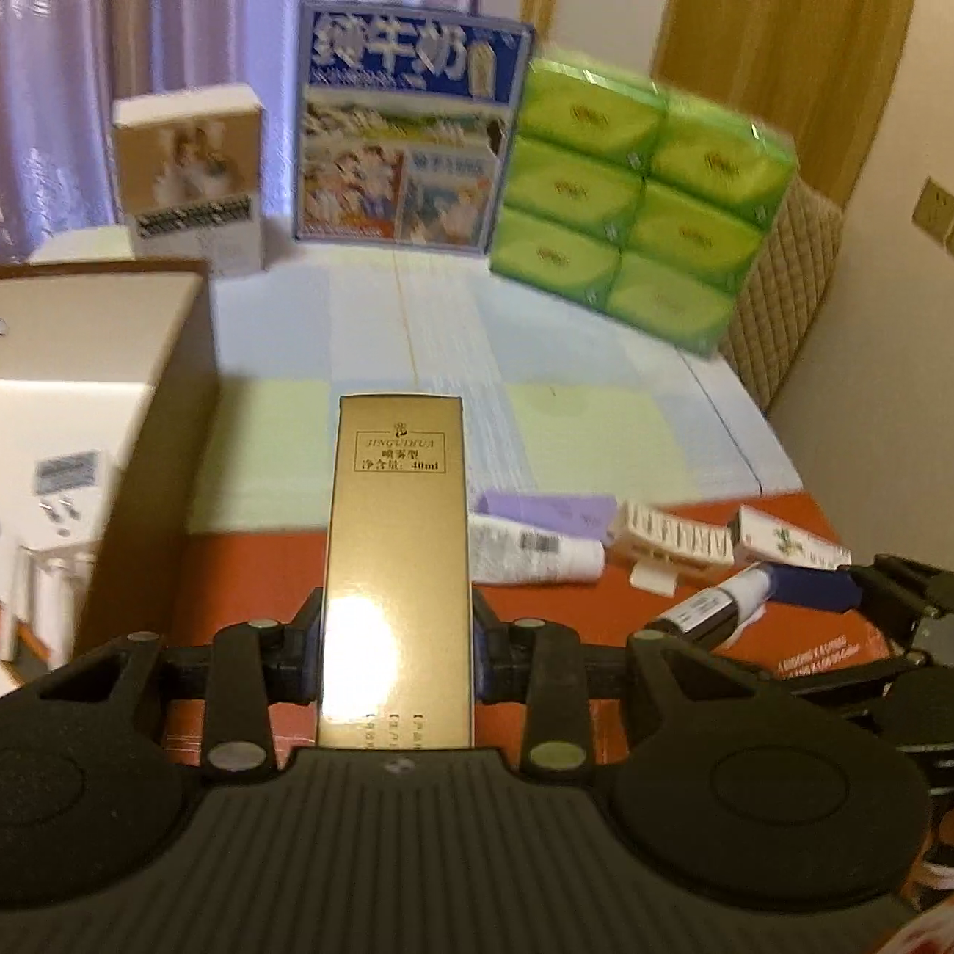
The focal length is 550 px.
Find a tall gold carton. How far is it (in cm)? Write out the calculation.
Pixel: (397, 541)
Endpoints: (326, 571), (469, 571)
Size in pixels = 469 − 326 = 143 px
True size ≈ 3.4 cm
Distance = focal length × true size / size in pixels = 550 × 3.4 / 143 = 13.1 cm
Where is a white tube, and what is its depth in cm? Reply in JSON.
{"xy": [533, 548], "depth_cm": 32.7}
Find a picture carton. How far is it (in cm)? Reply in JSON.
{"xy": [406, 175], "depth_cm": 52.3}
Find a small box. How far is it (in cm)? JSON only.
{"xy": [188, 175], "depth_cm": 41.3}
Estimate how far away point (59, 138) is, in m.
1.075
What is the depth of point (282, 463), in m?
0.377
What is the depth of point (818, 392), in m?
0.803
